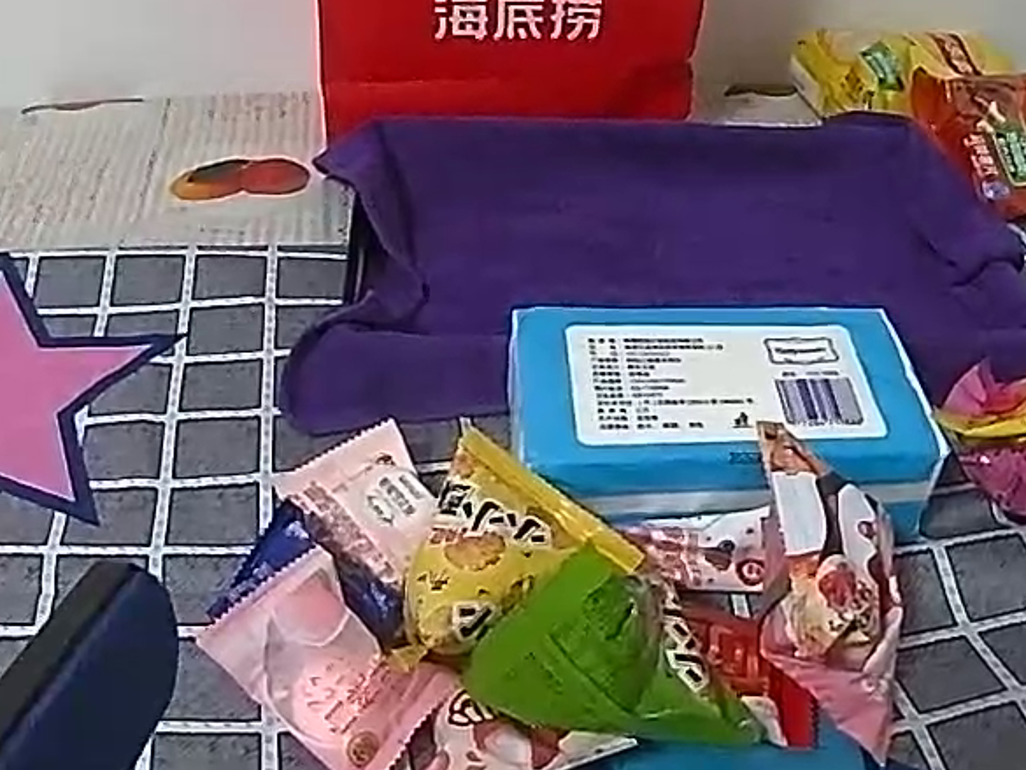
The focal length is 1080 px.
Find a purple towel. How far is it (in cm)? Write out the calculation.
Location: (486, 213)
Opposite edges: (363, 276), (1018, 239)
Size in the image = √((1018 - 363)² + (276 - 239)²) = 656 px
Actual size ≈ 33.3 cm
Depth = focal length × actual size / size in the image = 1080 × 33.3 / 656 = 54.8 cm
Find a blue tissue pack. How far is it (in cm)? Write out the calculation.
Location: (632, 411)
Opposite edges: (511, 403), (935, 423)
Size in the image = √((935 - 511)² + (423 - 403)²) = 424 px
Actual size ≈ 15.7 cm
Depth = focal length × actual size / size in the image = 1080 × 15.7 / 424 = 40.0 cm
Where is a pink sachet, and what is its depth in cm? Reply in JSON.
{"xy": [292, 641], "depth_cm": 31.6}
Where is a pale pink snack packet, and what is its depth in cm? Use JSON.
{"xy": [360, 490], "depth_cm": 38.4}
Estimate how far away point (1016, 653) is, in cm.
36.7
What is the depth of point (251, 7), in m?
0.66
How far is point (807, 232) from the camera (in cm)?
59.7
